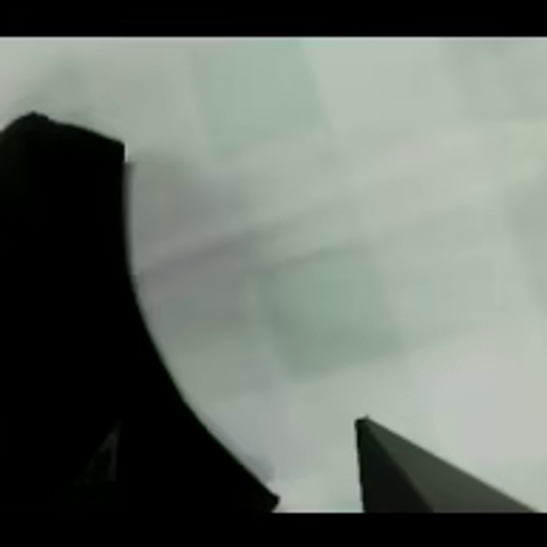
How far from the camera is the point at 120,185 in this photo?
9.42 inches

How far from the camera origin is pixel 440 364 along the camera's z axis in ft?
0.675

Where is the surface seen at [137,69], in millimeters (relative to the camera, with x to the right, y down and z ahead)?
(-50, -74, 239)

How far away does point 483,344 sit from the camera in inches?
8.04

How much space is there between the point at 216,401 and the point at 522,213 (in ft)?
0.386

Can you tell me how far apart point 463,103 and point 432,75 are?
13 mm

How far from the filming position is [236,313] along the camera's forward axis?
22.6 centimetres

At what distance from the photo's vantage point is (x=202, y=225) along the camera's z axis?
8.96 inches

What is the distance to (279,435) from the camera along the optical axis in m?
0.223

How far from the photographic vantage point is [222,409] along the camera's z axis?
0.754 feet

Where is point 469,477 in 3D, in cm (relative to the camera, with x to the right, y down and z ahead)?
(4.5, 4.7, 15.1)

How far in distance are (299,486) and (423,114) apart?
0.424 ft

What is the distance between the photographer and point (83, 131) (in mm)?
243

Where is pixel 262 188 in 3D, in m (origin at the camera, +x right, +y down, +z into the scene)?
(-0.004, -0.029, 0.220)

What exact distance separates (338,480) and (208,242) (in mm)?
93

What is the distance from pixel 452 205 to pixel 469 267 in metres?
0.020

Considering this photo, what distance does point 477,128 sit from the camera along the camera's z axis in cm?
20.6

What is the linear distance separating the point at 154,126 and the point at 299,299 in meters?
0.082
